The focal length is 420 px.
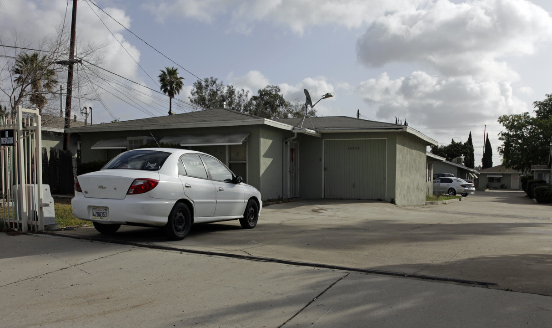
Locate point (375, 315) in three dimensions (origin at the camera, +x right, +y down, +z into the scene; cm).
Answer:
(87, 133, 370)

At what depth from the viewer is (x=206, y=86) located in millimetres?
46625

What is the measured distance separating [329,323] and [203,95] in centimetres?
4451

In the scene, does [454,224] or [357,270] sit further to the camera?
[454,224]

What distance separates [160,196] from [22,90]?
12.5 m

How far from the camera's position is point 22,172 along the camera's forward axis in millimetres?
7660

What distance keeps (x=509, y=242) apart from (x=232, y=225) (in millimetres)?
5347

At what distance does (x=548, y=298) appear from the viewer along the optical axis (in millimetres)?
4105

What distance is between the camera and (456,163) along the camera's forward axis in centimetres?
5159

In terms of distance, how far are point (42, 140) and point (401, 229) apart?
64.1 feet

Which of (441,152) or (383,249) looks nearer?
(383,249)

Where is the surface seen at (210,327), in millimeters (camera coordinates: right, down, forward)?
(-535, 1336, 3469)

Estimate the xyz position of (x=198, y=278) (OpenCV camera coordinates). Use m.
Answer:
(-0.89, 1.30, 4.85)

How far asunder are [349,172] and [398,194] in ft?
6.90

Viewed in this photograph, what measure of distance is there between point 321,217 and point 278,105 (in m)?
36.7

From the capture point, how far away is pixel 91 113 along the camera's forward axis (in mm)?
38969

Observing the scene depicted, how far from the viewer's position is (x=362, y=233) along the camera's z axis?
26.7 feet

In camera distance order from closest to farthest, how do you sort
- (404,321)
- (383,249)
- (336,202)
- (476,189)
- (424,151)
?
1. (404,321)
2. (383,249)
3. (336,202)
4. (424,151)
5. (476,189)

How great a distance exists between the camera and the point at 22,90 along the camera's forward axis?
51.8ft

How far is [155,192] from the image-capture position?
637 cm

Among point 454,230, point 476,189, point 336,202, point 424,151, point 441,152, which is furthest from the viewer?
point 441,152

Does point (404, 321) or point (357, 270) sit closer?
point (404, 321)

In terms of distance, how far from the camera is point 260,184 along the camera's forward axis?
14.1 m
